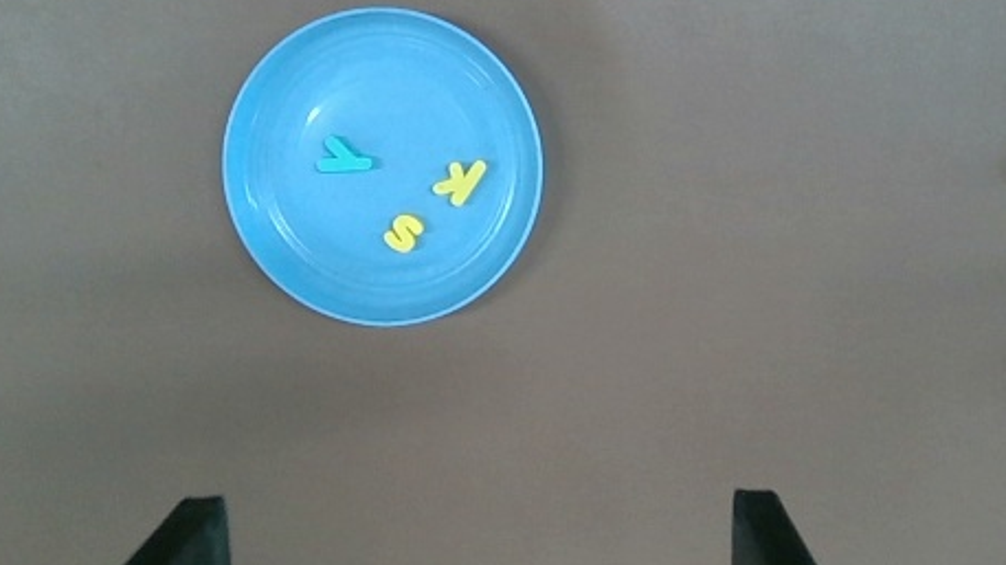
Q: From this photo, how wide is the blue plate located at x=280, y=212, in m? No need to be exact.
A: roughly 0.20m
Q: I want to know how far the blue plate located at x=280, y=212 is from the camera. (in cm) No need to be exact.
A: roughly 54cm
